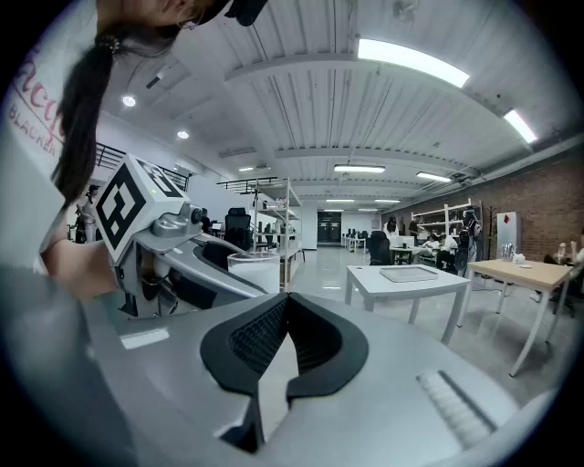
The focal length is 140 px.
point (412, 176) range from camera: 3.2 m
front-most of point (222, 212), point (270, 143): point (270, 143)
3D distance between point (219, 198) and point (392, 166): 6.6 m
